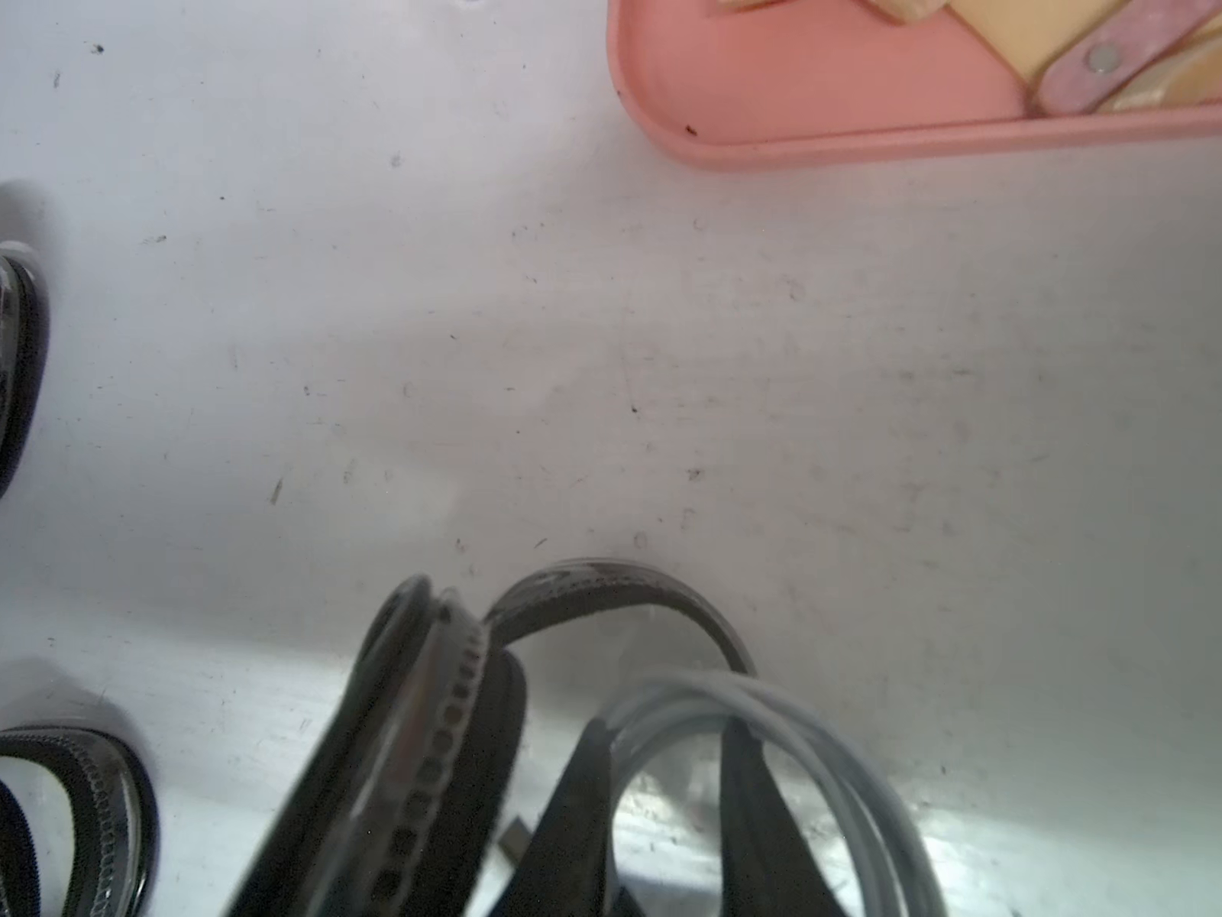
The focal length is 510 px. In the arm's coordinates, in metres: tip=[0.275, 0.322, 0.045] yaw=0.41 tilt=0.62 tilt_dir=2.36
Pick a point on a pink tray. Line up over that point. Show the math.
Pink tray: pixel (787, 84)
Spot straight below the gripper: (700, 686)
Gap right in the picture ~ 0.023 m
Gap up in the picture ~ 0.141 m
Picture right, in the arm's axes = (cos(yaw), sin(yaw)) = (cos(0.41), sin(0.41)) = (0.917, 0.399)
Picture up, in the arm's axes = (-sin(yaw), cos(yaw)) = (-0.399, 0.917)
Move = gap right * picture right + gap up * picture up = 0.023 * (0.917, 0.399) + 0.141 * (-0.399, 0.917) = (-0.035, 0.138) m
Target = tip + move = (0.275, 0.322) + (-0.035, 0.138) = (0.240, 0.460) m
Distance to move = sqrt((-0.035)**2 + 0.138**2) = 0.142 m
Already lined up (within 0.02 m)? 0.142 >= 0.02, so no
